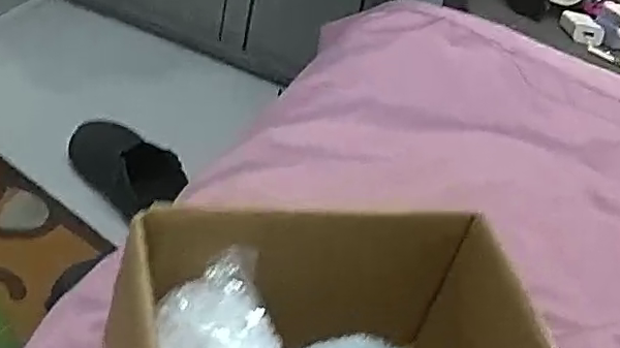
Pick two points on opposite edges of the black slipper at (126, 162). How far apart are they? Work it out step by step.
True size ≈ 10.9 cm
Opposite edges: (98, 193), (147, 141)
Size in pixels = √((147 - 98)² + (193 - 141)²) = 71 px
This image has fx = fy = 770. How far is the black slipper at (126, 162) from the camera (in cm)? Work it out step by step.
Distance = focal length × true size / size in pixels = 770 × 10.9 / 71 = 118.2 cm
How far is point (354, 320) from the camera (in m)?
0.382
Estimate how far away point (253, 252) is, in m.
0.327
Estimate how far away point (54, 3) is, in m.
1.588
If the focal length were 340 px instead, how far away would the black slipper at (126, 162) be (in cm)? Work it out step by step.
Distance = focal length × true size / size in pixels = 340 × 10.9 / 71 = 52.2 cm
